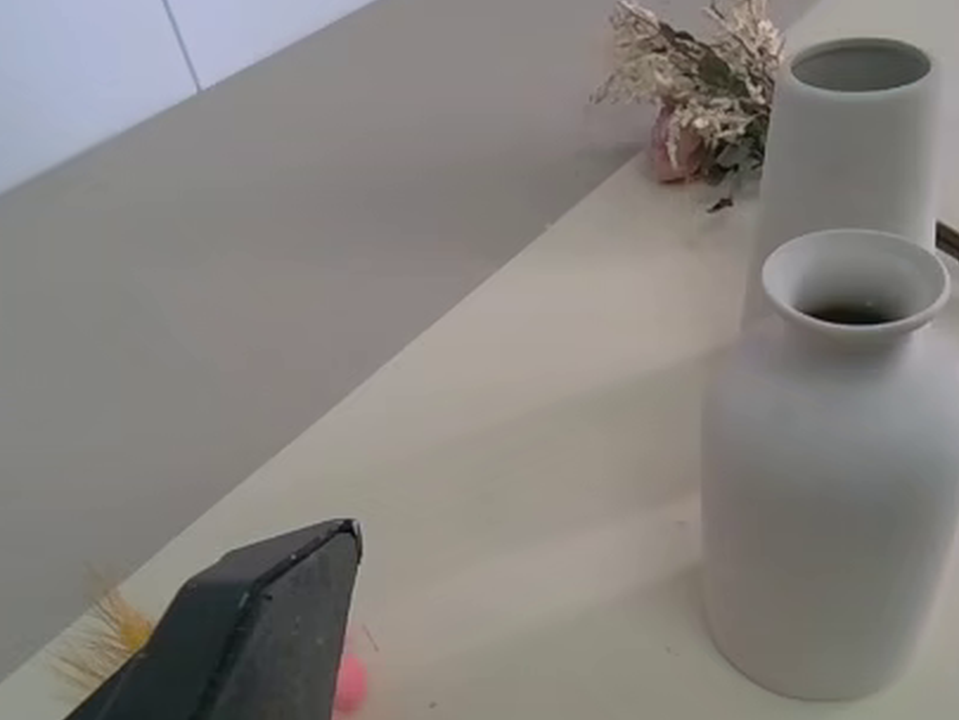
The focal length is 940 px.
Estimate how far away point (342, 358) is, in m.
0.482
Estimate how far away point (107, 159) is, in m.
0.705
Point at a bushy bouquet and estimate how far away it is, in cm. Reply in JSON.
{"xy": [699, 72], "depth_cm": 52.2}
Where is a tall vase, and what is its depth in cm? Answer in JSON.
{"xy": [855, 140], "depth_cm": 31.8}
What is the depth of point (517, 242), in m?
0.541
